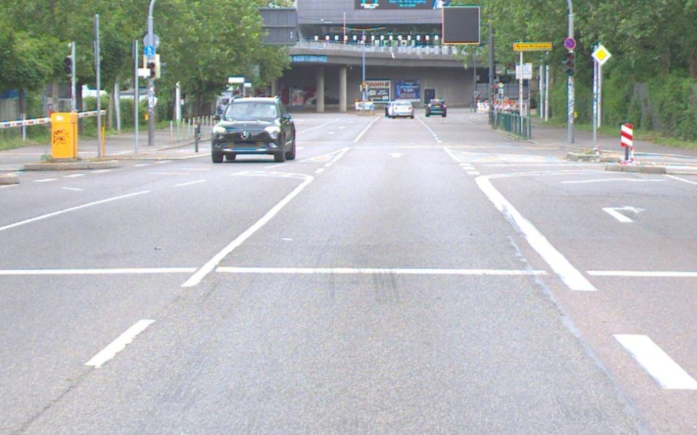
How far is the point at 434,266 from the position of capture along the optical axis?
22.3 metres

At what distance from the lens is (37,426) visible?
37.1 ft

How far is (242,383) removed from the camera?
12902 mm

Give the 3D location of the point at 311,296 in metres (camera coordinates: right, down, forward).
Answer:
(-0.29, 0.62, 19.04)

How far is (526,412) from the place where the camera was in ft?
39.0

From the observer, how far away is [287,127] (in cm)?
6147

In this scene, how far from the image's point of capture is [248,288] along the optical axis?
19825 mm

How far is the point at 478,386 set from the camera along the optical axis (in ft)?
42.6

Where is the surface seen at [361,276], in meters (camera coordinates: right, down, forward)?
(0.12, 0.50, 20.87)

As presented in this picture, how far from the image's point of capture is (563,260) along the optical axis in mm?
23252

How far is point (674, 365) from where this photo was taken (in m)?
14.1
